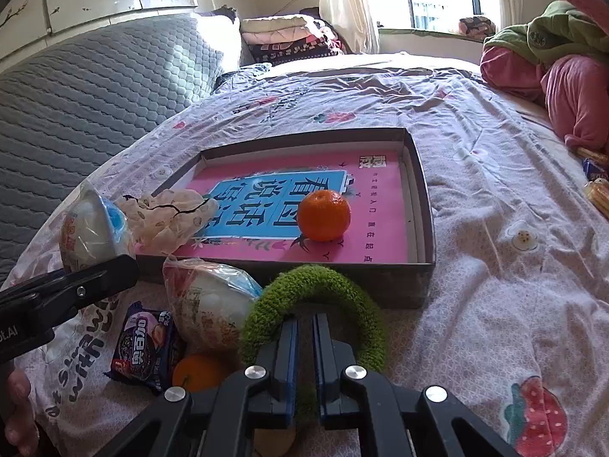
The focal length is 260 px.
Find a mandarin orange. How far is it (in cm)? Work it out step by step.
Location: (323, 215)
Edges: (296, 215), (351, 215)
Apparent span = 351 - 296 = 55 px
True span ≈ 4.0 cm
Distance from the camera = focal length · true span / apparent span = 260 · 4.0 / 55 = 18.9 cm
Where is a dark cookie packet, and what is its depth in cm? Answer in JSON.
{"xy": [145, 345], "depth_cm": 14.6}
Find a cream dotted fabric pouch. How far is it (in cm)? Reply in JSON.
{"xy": [169, 220], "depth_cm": 20.6}
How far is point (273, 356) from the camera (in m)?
0.09
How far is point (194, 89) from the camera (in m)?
0.99
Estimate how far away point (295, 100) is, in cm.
53.6
